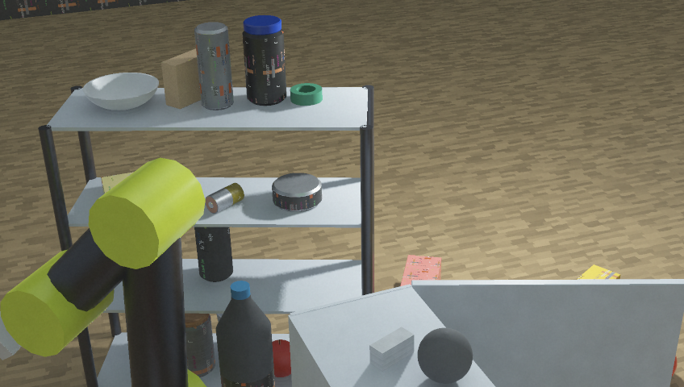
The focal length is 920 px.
(1) How far off is the box located at (181, 80) from whoever took this picture in centimetres? Leave out the unit.
Solution: 149
(2) the depth at the can located at (214, 65) in centimetres? Leave out the unit.
Solution: 146
(3) What's the depth to the block located at (391, 348) in centimetres? Leave out the unit.
Solution: 114
(4) Which sits closer to the camera, the surface at (641, 267) or the surface at (210, 54), in this frame?
Solution: surface at (210, 54)
